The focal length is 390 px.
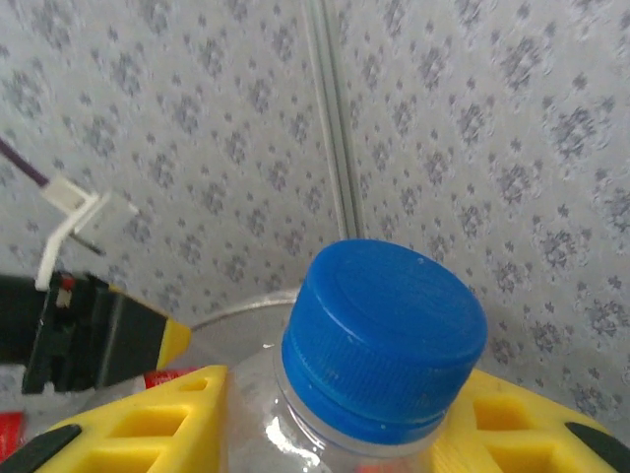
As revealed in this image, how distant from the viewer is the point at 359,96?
61.0 centimetres

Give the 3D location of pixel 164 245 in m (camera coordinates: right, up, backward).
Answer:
(-0.229, -0.013, -0.580)

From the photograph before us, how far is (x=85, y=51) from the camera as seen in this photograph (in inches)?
18.06

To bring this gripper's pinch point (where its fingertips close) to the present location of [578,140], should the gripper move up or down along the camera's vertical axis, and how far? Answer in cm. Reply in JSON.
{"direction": "up", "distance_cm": 12.9}

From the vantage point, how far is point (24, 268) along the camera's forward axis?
489 mm

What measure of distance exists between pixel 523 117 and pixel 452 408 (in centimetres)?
42.0

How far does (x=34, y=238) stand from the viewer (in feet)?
1.597

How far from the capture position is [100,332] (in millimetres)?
238

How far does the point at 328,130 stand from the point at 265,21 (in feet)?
0.633

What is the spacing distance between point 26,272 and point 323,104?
0.494 meters

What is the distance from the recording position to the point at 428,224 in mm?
591

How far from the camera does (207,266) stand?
2.062 feet

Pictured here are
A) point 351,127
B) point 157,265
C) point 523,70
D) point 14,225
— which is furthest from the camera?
point 351,127

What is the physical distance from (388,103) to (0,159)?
0.501m

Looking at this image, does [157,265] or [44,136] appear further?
[157,265]

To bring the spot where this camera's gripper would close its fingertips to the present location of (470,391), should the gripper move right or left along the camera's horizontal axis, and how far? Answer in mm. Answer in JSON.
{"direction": "right", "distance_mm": 28}

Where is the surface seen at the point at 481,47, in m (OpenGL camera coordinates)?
(0.179, 0.205, -0.413)

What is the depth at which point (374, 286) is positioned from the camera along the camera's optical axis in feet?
0.197

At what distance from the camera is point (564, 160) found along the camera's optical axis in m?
0.386

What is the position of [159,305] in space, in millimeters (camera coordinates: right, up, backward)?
(-247, -109, -605)

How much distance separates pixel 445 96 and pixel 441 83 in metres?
0.016

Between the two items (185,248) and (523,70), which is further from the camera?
(185,248)

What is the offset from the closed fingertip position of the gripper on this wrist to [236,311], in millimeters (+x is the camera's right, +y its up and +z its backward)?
(-73, -33, -256)

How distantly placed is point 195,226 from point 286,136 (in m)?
0.208

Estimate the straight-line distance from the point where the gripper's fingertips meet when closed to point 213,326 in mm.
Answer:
276

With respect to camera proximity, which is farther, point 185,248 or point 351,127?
point 351,127

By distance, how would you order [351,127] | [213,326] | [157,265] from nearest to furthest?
[213,326] → [157,265] → [351,127]
